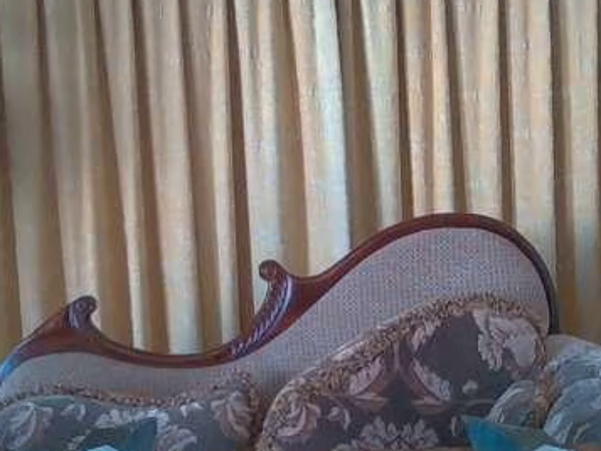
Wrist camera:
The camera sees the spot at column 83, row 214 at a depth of 245cm.
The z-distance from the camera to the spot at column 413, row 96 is 247cm.
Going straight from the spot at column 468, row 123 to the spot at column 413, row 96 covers 23cm.
